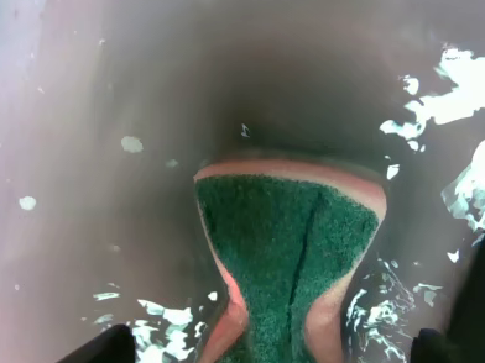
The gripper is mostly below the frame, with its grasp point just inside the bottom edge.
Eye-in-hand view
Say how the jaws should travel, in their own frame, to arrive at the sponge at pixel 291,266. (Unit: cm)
right 0.5cm, up 1.7cm, forward 0.9cm
